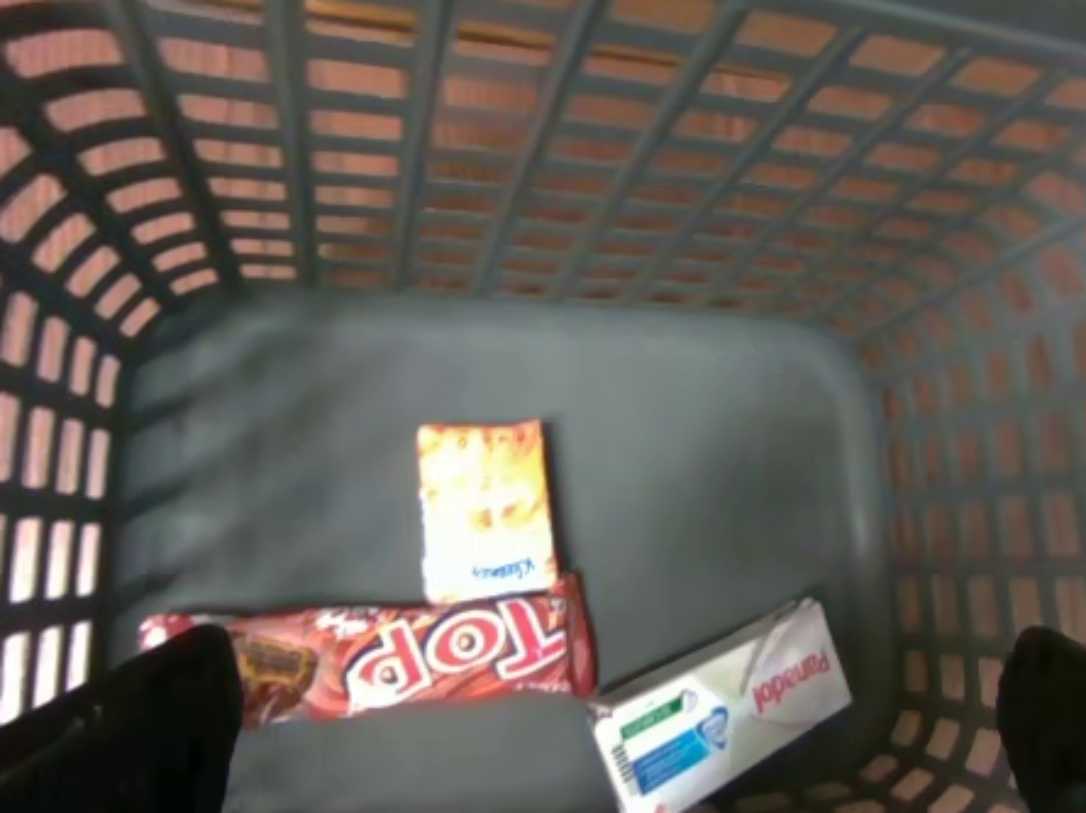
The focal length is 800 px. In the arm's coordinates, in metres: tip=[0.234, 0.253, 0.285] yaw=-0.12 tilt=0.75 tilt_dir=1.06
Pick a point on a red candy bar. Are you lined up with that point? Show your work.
Red candy bar: at (335, 660)
Where the gripper would land if lowered vertically: (407, 598)
Offset right in the picture: about -0.028 m
Offset up in the picture: about -0.024 m
Picture right, in the arm's axes = (cos(yaw), sin(yaw)) = (cos(-0.12), sin(-0.12)) = (0.993, -0.120)
Picture up, in the arm's axes = (-sin(yaw), cos(yaw)) = (0.120, 0.993)
Move = offset right * picture right + offset up * picture up = -0.028 * (0.993, -0.120) + (-0.024) * (0.120, 0.993) = (-0.031, -0.020) m
New position = tip + move = (0.234, 0.253) + (-0.031, -0.020) = (0.203, 0.233) m
Distance to move = sqrt((-0.031)^2 + (-0.020)^2) = 0.037 m
Lined up (within 0.02 m)? 0.037 >= 0.02, so no
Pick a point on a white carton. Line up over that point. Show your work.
White carton: at (716, 709)
Where the gripper would land if lowered vertically: (407, 598)
Offset right in the picture: about 0.128 m
Offset up in the picture: about -0.046 m
Picture right, in the arm's axes = (cos(yaw), sin(yaw)) = (cos(-0.12), sin(-0.12)) = (0.993, -0.120)
Picture up, in the arm's axes = (-sin(yaw), cos(yaw)) = (0.120, 0.993)
Move = offset right * picture right + offset up * picture up = 0.128 * (0.993, -0.120) + (-0.046) * (0.120, 0.993) = (0.122, -0.061) m
New position = tip + move = (0.234, 0.253) + (0.122, -0.061) = (0.356, 0.192) m
Distance to move = sqrt(0.122^2 + (-0.061)^2) = 0.136 m
Already lined up (within 0.02 m)? 0.136 >= 0.02, so no
